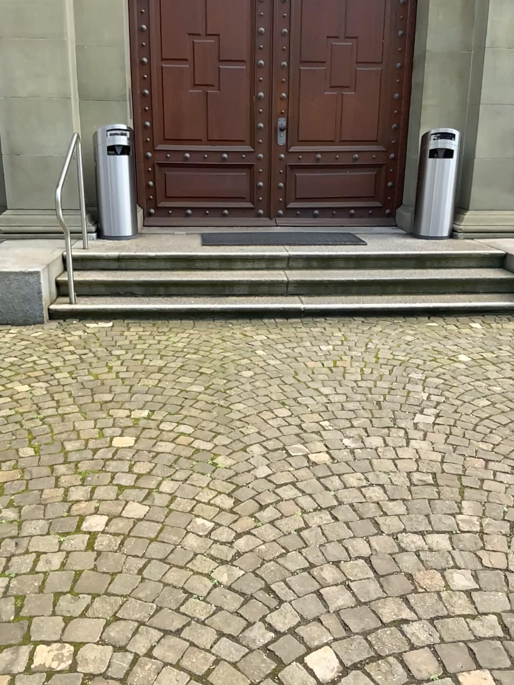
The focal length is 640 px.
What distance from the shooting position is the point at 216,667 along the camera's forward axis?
1747 millimetres

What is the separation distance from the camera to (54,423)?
3070 mm

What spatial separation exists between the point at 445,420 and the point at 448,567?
1.09 meters

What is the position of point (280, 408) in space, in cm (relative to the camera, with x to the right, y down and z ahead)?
(12, 34, 328)

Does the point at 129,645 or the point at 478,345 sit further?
the point at 478,345

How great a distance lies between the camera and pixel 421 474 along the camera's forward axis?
266 centimetres

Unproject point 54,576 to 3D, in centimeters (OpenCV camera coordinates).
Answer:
(-65, 75, 206)

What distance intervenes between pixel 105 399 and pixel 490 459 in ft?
6.22

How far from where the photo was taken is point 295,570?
2100 mm

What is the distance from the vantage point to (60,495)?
98.1 inches

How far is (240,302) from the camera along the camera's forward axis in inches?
188

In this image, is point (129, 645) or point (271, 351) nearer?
point (129, 645)

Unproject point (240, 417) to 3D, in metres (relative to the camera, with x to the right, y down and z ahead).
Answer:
(-0.08, 0.37, 3.18)

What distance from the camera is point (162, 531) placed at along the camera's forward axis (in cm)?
229

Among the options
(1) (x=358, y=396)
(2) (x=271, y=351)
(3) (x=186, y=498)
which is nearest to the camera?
(3) (x=186, y=498)

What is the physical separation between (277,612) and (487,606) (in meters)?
0.64

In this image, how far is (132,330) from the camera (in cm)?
449

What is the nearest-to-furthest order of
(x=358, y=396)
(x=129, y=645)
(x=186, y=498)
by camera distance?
(x=129, y=645) < (x=186, y=498) < (x=358, y=396)

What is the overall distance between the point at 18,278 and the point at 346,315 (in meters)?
2.43

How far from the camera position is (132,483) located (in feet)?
8.47

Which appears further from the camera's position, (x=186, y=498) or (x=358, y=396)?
(x=358, y=396)

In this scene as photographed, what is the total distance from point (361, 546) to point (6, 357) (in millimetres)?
2618

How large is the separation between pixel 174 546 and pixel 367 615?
0.68m
